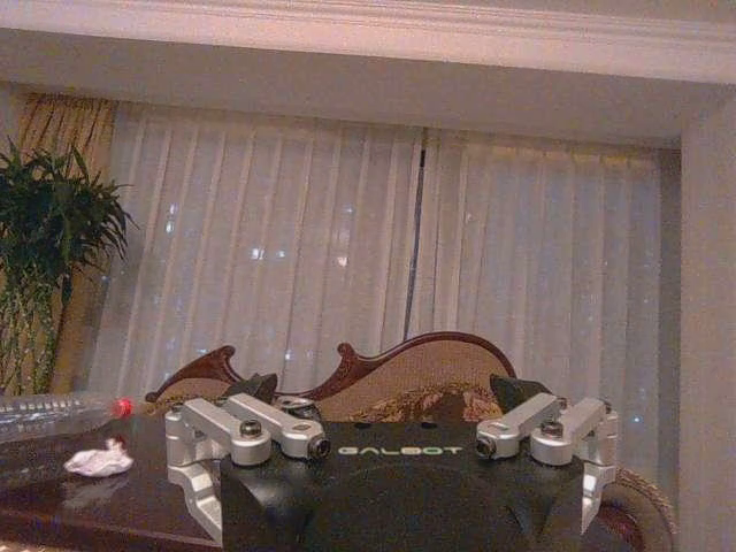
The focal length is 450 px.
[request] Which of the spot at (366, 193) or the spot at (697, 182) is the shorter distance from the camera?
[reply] spot at (697, 182)
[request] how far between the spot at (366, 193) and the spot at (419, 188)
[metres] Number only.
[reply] 0.34
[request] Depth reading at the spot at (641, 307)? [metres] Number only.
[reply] 2.70
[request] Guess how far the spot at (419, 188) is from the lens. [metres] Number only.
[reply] 2.89
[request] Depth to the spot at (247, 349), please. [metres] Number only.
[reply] 2.76
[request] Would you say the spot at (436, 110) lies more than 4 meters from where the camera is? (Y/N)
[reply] N
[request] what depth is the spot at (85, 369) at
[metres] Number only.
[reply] 2.77
